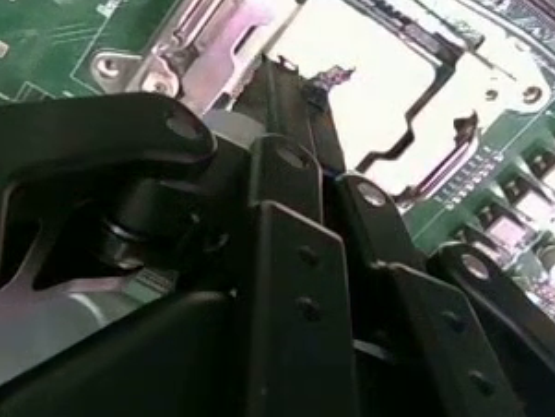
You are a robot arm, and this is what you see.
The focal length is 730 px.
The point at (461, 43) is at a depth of eighteen centimetres.
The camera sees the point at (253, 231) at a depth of nine centimetres.
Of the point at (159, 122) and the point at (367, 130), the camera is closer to the point at (159, 122).
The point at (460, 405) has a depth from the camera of eight centimetres.
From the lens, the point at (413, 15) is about seventeen centimetres away.
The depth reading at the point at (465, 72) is eighteen centimetres.
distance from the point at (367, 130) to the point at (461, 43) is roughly three centimetres
